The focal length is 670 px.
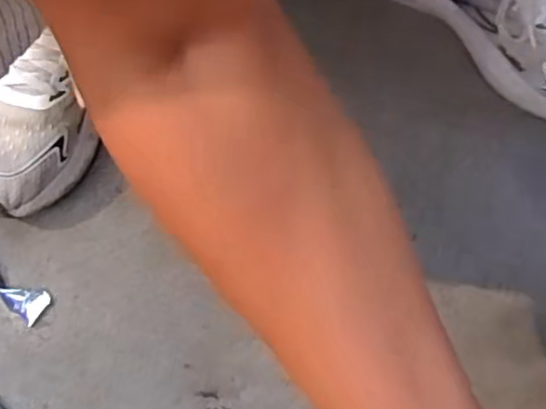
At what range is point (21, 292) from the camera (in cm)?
46.1

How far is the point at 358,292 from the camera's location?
0.27m

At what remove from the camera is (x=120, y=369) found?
1.495 ft

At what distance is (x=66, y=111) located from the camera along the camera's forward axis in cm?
46.3

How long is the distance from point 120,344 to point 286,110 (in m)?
0.27

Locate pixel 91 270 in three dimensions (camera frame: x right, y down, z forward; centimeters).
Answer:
(-13.4, 4.8, 48.1)

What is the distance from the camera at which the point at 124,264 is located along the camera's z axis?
1.595 feet

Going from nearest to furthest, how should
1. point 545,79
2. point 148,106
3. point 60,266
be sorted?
point 148,106 → point 60,266 → point 545,79

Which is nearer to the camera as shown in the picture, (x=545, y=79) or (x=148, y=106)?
(x=148, y=106)

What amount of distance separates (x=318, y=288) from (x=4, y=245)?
30.1 cm

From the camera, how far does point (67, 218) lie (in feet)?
1.61

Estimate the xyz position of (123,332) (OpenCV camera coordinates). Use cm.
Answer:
(-10.7, 9.0, 46.7)

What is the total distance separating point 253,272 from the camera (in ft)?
0.82

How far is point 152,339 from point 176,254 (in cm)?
6.5

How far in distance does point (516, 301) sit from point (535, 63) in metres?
0.18

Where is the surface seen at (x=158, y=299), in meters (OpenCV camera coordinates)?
(-0.084, 0.069, 0.480)

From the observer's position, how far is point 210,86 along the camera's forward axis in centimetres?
23.6

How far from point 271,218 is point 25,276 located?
285mm

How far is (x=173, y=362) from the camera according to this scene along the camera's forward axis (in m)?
0.47

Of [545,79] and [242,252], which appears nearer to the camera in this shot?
[242,252]

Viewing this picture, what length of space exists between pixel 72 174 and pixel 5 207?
57 millimetres

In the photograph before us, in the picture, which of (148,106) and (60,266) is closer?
(148,106)

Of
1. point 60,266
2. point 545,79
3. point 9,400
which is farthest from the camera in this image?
point 545,79
